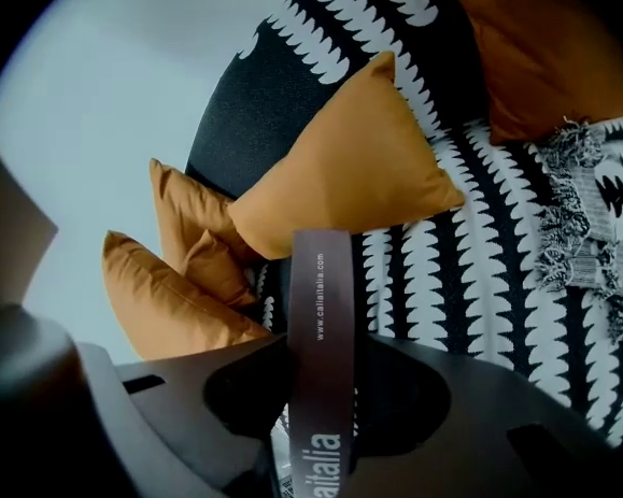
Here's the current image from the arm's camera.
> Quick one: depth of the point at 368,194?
15.7 centimetres
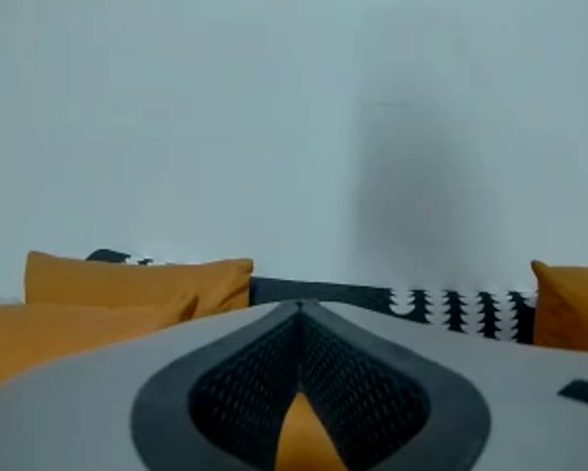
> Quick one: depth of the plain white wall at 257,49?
54.4 centimetres
